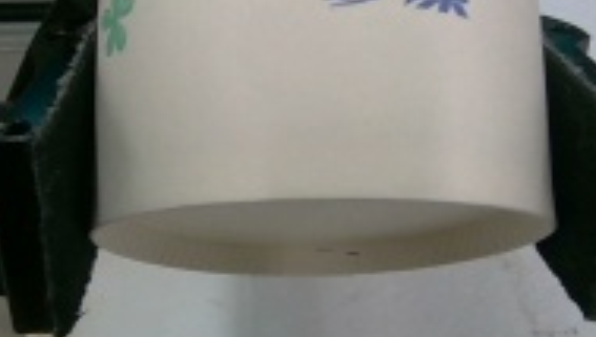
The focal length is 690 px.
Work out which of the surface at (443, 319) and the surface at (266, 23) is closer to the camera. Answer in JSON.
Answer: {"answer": "surface at (266, 23)"}
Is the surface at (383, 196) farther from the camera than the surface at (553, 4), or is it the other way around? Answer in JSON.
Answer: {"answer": "surface at (553, 4)"}
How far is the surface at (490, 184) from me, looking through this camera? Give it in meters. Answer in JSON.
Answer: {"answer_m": 0.075}
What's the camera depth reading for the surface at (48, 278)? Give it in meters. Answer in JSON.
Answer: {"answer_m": 0.077}
